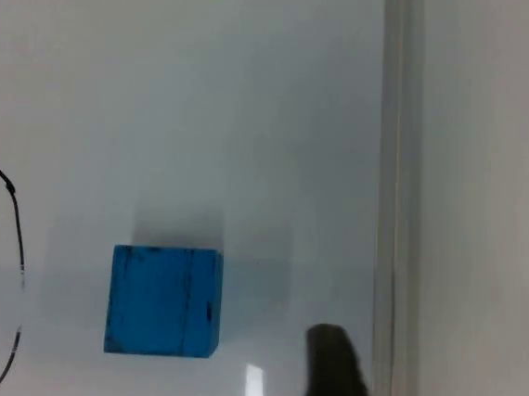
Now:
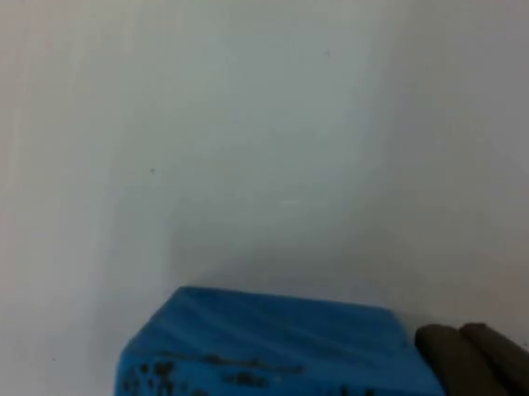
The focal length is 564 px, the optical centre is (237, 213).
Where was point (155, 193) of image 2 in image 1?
[109, 206]
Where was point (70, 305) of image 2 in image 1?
[71, 259]
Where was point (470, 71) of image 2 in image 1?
[238, 147]
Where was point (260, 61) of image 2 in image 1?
[153, 147]
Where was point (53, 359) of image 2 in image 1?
[63, 285]
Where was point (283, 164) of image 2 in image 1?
[165, 189]
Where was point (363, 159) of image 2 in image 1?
[198, 185]
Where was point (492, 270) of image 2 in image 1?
[254, 227]
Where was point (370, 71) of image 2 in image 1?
[199, 149]
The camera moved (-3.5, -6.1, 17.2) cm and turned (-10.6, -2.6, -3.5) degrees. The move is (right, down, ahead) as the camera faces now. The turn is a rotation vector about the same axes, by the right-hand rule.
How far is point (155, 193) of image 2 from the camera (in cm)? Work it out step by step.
Same point in image 1: (109, 206)
Lens distortion: small
Without the rotation = (109, 206) rotated by (10.6, 2.6, 3.5) degrees = (137, 94)
Disparity in y = 94 - 193 = -99 px
Pixels from centre = 94 - 213 = -119 px
Depth = (focal length * move down - pixels from centre * move ahead) / disparity = (564 * (-6.1) - (-119) * 17.2) / (-99) = (-3440.4 - (-2046.8)) / (-99) = -1393.6 / (-99) = 14.1 cm
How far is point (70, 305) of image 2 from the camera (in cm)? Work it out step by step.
Same point in image 1: (71, 259)
Lens distortion: small
Without the rotation = (71, 259) rotated by (10.6, 2.6, 3.5) degrees = (99, 145)
Disparity in y = 145 - 305 = -160 px
Pixels from centre = 145 - 213 = -68 px
Depth = (focal length * move down - pixels from centre * move ahead) / disparity = (564 * (-6.1) - (-68) * 17.2) / (-160) = (-3440.4 - (-1169.6)) / (-160) = -2270.8 / (-160) = 14.2 cm
